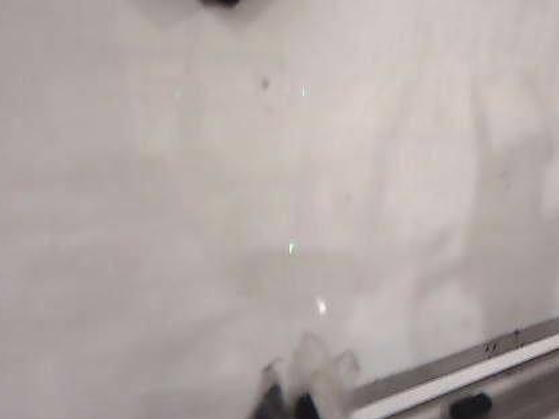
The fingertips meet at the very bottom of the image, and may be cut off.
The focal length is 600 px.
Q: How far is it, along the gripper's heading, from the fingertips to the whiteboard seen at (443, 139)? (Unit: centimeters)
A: 32.0
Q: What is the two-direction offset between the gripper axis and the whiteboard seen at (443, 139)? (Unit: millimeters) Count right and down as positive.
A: [+77, +115]
